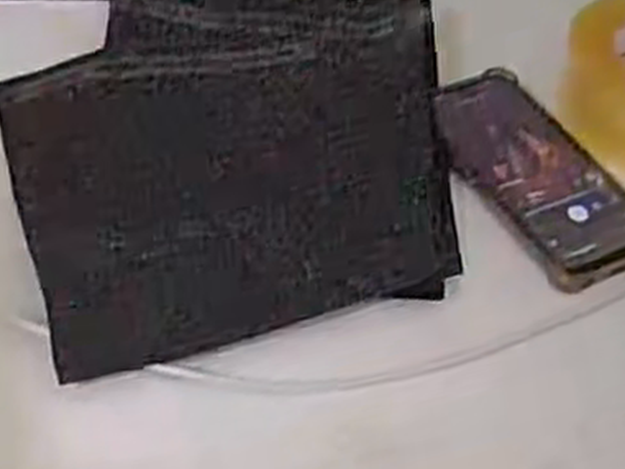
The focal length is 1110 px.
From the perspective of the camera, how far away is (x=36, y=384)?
20.42 inches

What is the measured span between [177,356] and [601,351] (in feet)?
0.711

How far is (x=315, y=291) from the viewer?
0.571 metres

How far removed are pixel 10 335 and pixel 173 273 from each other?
8.6 cm

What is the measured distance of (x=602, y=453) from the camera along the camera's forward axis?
1.729ft

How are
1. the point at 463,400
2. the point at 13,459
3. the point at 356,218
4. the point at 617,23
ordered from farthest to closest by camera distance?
the point at 617,23 → the point at 356,218 → the point at 463,400 → the point at 13,459

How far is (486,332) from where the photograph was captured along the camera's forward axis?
0.573 meters

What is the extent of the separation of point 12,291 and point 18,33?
0.688 ft

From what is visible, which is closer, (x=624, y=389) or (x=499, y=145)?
(x=624, y=389)

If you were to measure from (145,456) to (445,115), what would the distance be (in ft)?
0.930

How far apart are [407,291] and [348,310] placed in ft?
0.114

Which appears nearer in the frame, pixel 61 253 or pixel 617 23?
pixel 61 253

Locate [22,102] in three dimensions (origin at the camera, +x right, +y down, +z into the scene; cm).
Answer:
(-16.2, -7.4, 63.1)

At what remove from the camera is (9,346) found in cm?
53.0

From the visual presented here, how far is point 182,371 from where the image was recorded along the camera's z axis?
0.527 m

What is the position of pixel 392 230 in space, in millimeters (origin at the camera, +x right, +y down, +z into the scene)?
(43, -2, 600)

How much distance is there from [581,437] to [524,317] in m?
0.075

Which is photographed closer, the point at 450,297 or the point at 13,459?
the point at 13,459

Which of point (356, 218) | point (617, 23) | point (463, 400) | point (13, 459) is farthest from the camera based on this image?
point (617, 23)

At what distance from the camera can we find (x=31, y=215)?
0.587 metres

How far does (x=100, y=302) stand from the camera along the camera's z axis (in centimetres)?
55.1

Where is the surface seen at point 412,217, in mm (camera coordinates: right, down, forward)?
(55, -9, 608)

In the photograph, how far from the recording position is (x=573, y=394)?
55.4 centimetres
